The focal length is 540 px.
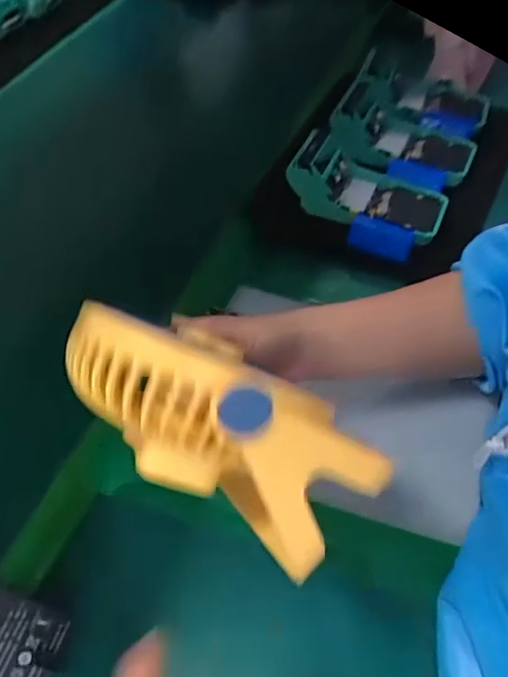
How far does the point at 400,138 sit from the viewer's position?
2.153 feet

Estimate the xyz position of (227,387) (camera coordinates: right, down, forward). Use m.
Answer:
(-0.012, 0.022, 0.236)

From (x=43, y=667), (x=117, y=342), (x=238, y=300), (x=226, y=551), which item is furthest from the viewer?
(x=238, y=300)

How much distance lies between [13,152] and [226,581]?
124.3cm

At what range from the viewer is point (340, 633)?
1.261 ft

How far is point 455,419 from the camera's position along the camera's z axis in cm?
46.7

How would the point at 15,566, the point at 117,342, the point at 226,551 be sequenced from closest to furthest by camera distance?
1. the point at 117,342
2. the point at 15,566
3. the point at 226,551

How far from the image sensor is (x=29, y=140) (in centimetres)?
131.2

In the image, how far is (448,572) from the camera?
1.254 feet

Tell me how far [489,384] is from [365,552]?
0.550ft

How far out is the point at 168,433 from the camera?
9.63 inches

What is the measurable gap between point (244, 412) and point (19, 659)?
0.878 feet

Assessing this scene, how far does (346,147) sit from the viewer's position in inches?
24.29

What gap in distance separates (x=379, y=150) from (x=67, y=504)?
510 mm

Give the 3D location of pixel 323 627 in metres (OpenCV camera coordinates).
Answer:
(0.051, 0.210, 0.392)

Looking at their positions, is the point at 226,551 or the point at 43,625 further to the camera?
the point at 226,551

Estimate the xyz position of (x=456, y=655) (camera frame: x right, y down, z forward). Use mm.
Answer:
(125, 195, 331)

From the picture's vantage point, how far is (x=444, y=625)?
35.1cm

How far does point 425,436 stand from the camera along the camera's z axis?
0.474 m

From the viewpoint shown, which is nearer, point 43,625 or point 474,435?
point 43,625

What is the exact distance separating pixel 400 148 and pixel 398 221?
0.124 m

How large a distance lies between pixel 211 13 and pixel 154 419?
1.102 metres

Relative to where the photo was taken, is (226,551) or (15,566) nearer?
(15,566)
